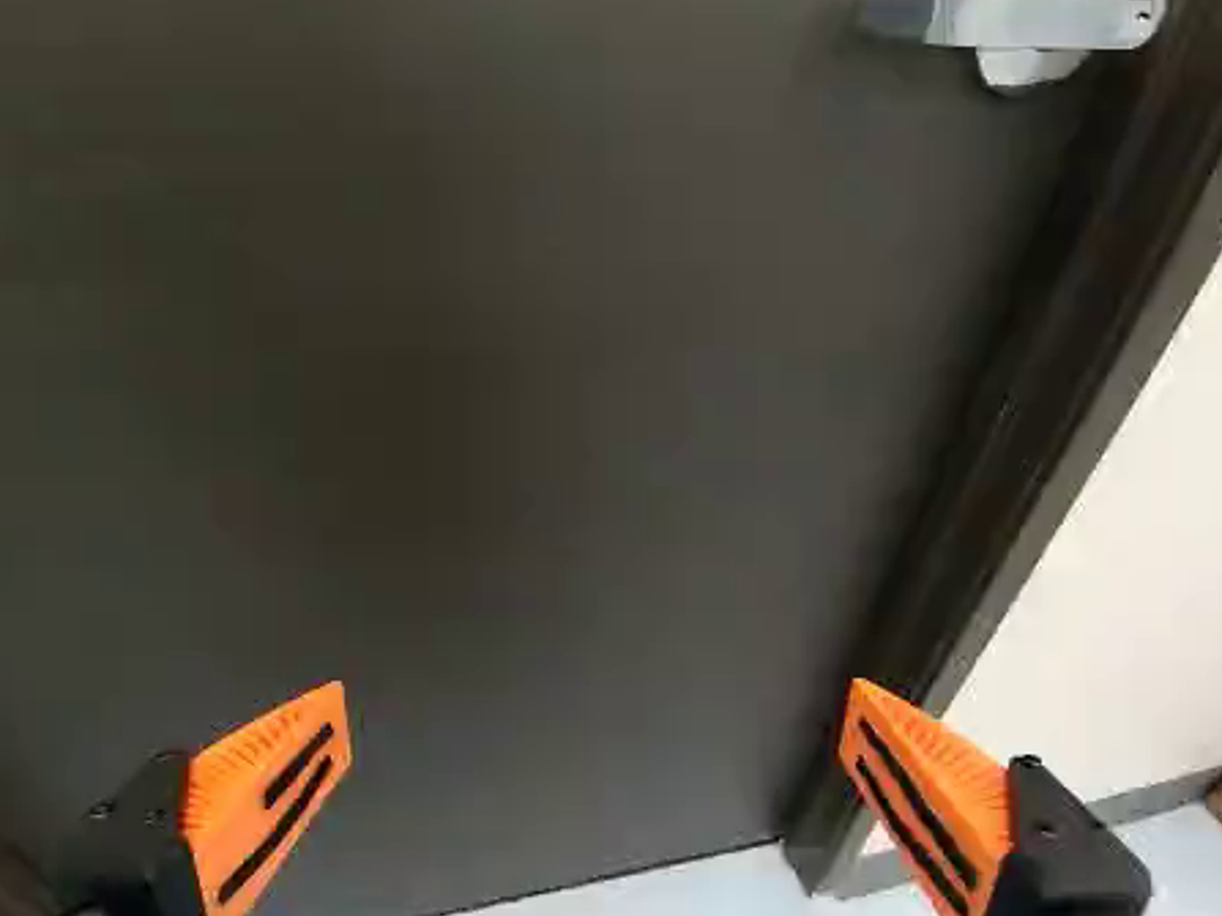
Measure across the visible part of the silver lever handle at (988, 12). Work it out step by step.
True size ≈ 14.3 cm
Endpoints: (859, 9), (1160, 17)
Apparent size = √((1160 - 859)² + (17 - 9)²) = 301 px
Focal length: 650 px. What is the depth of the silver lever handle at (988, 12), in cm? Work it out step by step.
Depth = focal length × true size / apparent size = 650 × 14.3 / 301 = 30.9 cm
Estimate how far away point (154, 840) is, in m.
0.113
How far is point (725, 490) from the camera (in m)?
0.533
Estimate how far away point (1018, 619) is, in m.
0.626
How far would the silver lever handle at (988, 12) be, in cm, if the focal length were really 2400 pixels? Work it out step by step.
Depth = focal length × true size / apparent size = 2400 × 14.3 / 301 = 114.0 cm
